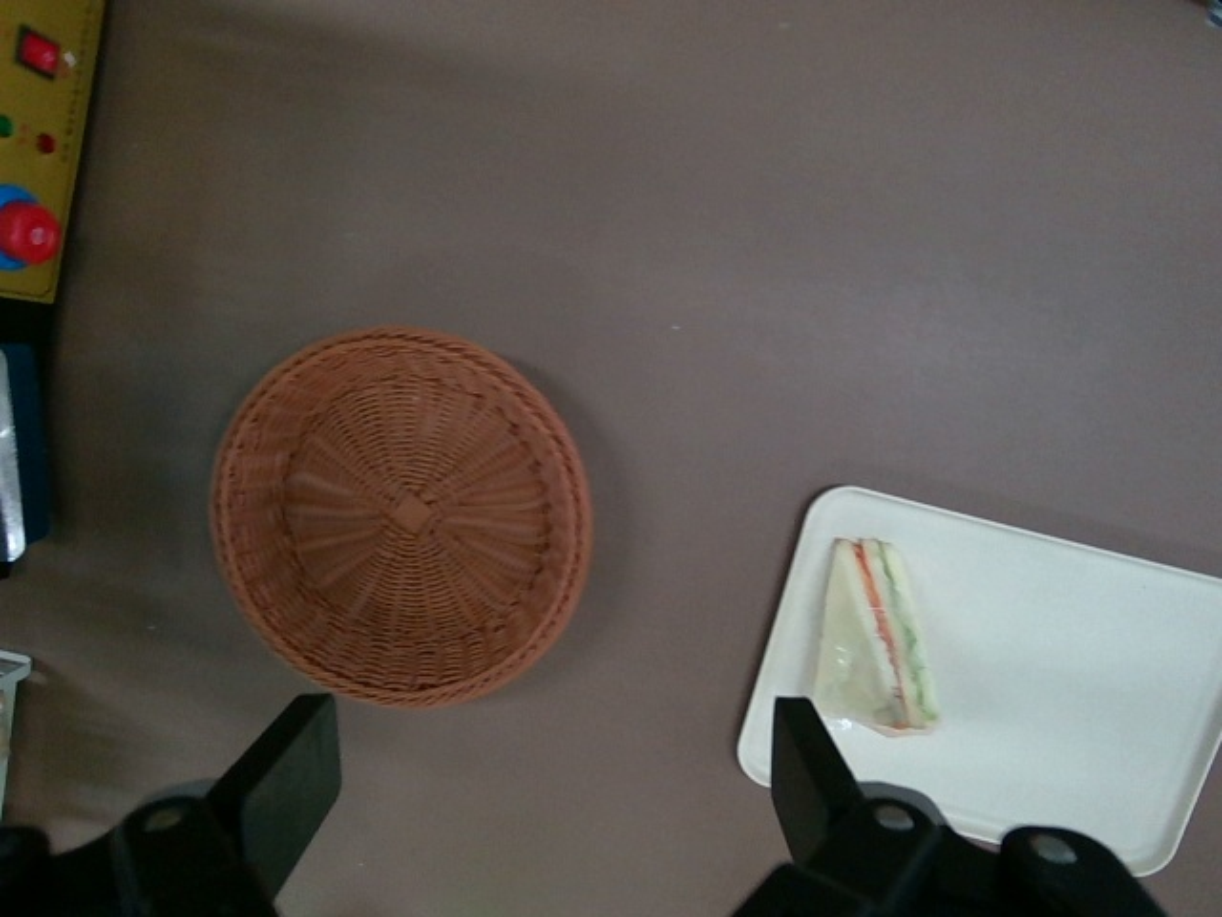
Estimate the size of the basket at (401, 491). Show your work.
True size ≈ 29.4 cm
Opposite edges: (401, 327), (401, 705)
Size in the image = 705 − 327 = 378 px
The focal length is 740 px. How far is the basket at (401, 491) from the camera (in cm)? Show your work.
Depth = focal length × true size / size in the image = 740 × 29.4 / 378 = 57.6 cm
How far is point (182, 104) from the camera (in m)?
0.574
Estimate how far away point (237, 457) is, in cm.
56.8
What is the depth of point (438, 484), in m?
0.591
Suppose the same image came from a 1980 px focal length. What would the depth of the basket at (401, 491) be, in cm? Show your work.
Depth = focal length × true size / size in the image = 1980 × 29.4 / 378 = 154.0 cm
